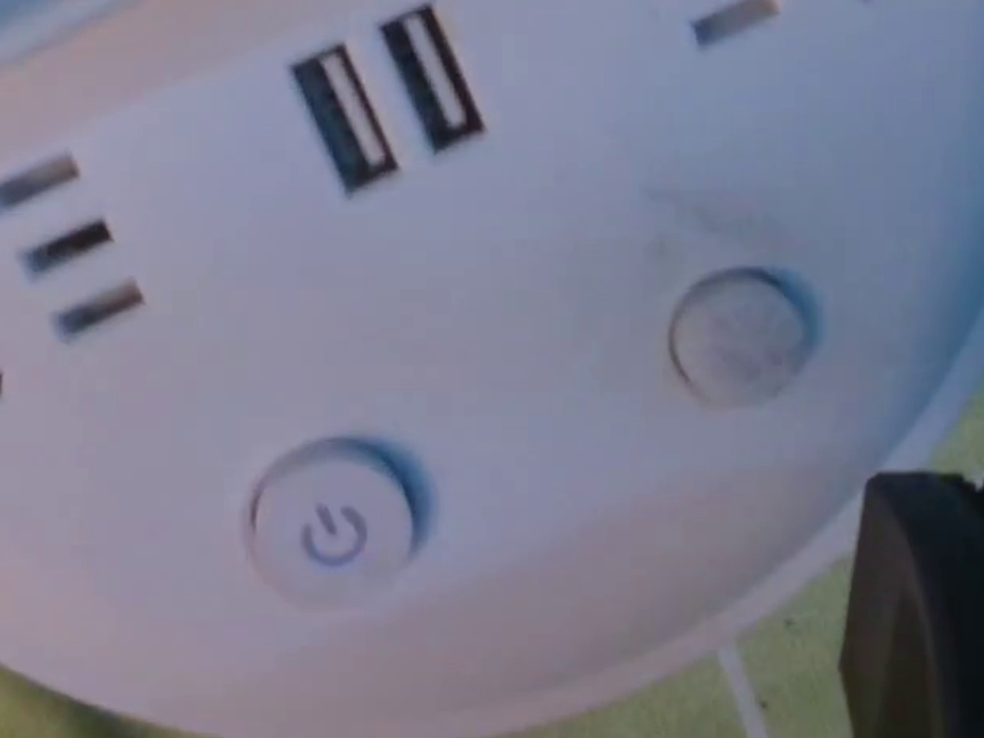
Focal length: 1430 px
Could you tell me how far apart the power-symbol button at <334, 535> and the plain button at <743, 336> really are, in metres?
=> 0.044 metres
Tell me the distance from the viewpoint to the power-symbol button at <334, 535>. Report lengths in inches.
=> 5.5 inches
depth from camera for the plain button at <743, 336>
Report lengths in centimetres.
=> 13.9 centimetres
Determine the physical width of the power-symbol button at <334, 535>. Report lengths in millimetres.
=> 16 millimetres
